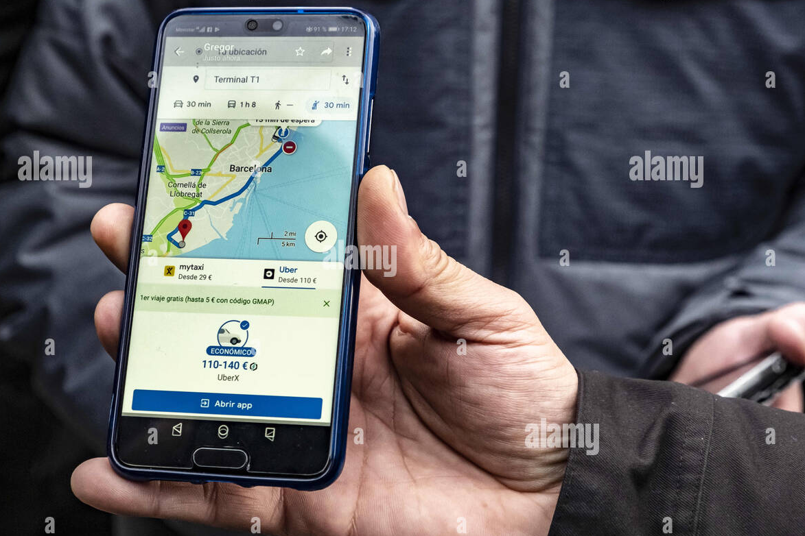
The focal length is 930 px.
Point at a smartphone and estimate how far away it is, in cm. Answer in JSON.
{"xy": [247, 250], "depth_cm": 29.7}
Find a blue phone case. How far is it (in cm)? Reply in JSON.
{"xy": [346, 292], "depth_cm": 28.8}
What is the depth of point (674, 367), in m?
0.38
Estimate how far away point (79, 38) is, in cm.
37.7
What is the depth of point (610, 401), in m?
0.29
